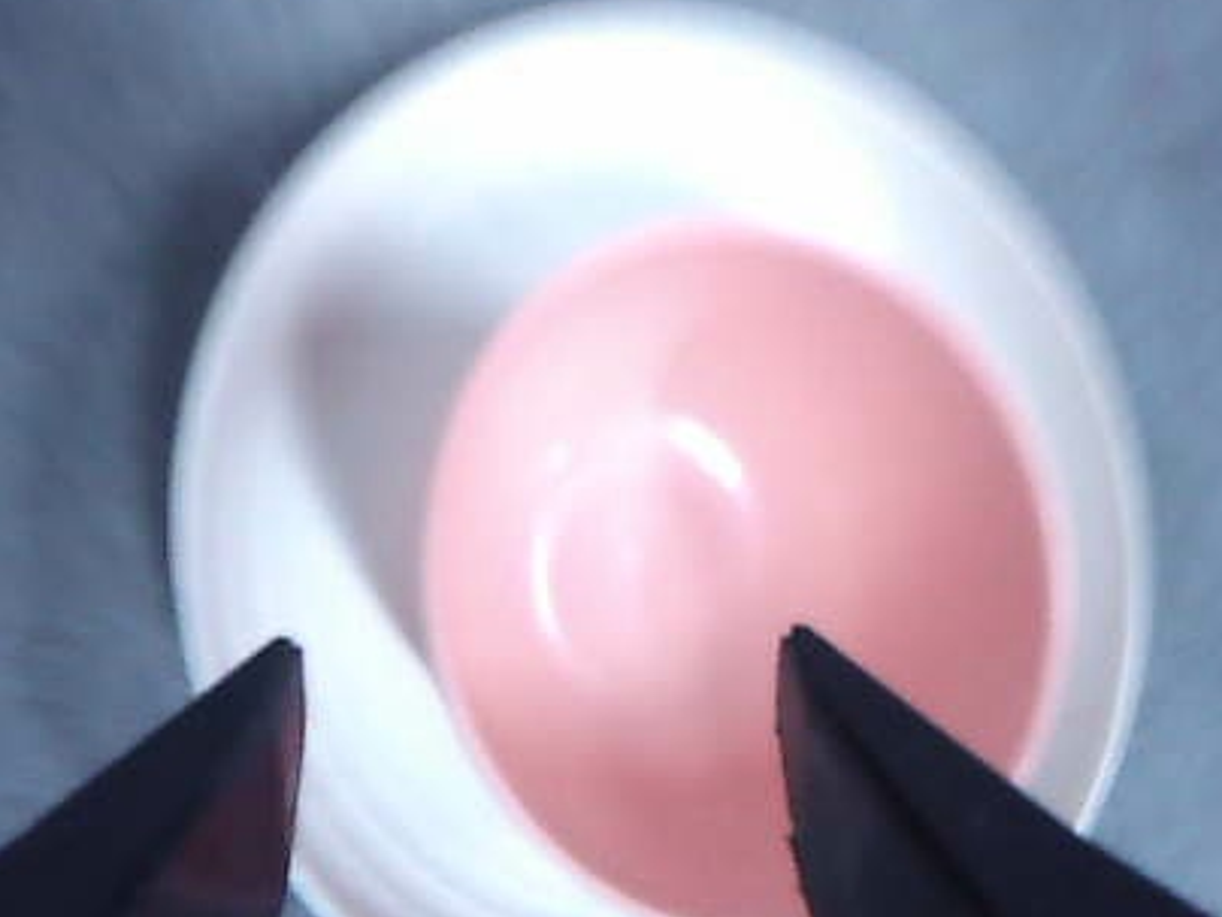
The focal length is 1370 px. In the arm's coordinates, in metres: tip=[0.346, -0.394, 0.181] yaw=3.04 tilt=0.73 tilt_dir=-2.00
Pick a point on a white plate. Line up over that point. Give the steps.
White plate: at (567, 128)
Where the gripper would land: (339, 748)
Gap right in the image ~ 0.040 m
Gap up in the image ~ 0.124 m
Image right, in the arm's axes = (cos(yaw), sin(yaw)) = (cos(3.04), sin(3.04)) = (-0.995, 0.101)
Image up, in the arm's axes = (-sin(yaw), cos(yaw)) = (-0.101, -0.995)
Move = gap right * image right + gap up * image up = 0.040 * (-0.995, 0.101) + 0.124 * (-0.101, -0.995) = (-0.052, -0.119) m
Target = tip + move = (0.346, -0.394) + (-0.052, -0.119) = (0.294, -0.513) m
Distance to move = sqrt((-0.052)**2 + (-0.119)**2) = 0.130 m
Lined up to begin with (within 0.02 m)? 0.130 >= 0.02, so no
